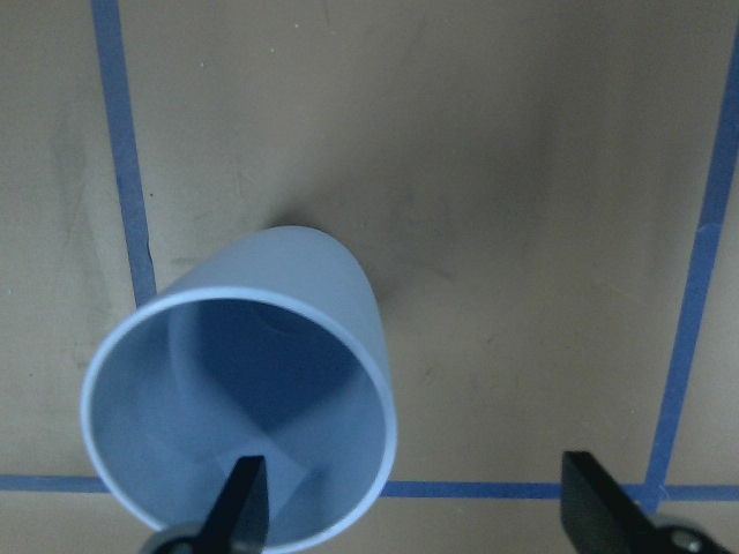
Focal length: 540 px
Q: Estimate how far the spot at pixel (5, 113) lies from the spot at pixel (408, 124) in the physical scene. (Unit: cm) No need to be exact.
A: 16
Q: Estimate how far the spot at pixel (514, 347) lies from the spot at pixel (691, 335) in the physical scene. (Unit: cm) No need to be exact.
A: 8
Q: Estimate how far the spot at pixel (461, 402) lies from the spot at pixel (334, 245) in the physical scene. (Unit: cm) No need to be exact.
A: 10
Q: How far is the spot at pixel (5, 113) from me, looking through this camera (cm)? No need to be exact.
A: 21
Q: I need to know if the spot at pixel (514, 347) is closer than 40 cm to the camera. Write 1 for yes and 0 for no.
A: 1
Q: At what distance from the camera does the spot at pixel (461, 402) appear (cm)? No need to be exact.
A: 25
